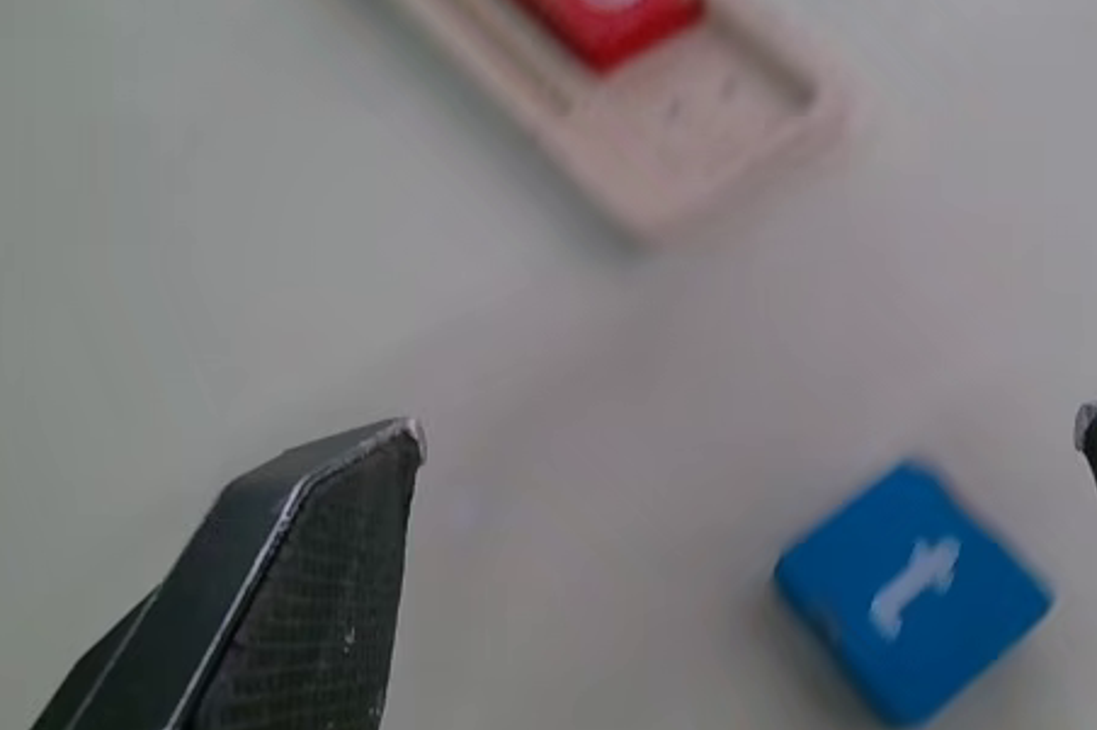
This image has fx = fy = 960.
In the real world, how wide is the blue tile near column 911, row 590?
1.1 inches

